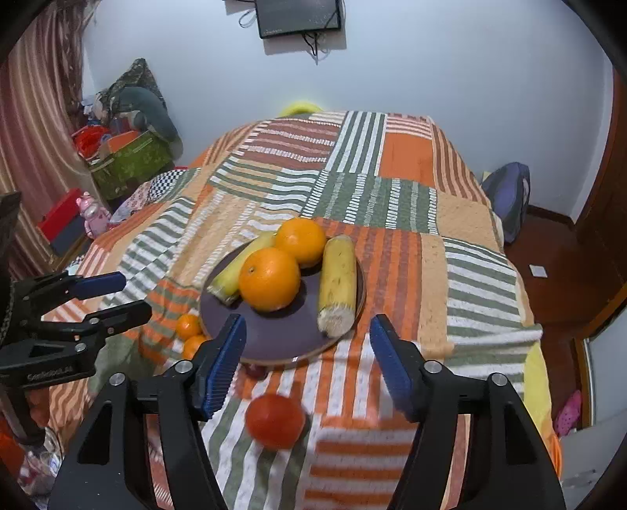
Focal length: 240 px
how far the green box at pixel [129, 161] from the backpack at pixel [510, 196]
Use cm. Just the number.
212.8

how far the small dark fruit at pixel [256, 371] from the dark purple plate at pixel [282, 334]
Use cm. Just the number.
4.8

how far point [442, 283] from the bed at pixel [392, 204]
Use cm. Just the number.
17.3

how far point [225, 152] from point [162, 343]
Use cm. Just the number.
39.5

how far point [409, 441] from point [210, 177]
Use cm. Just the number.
49.3

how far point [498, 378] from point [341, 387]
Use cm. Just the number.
16.5

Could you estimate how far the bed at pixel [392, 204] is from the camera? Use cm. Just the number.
37.9

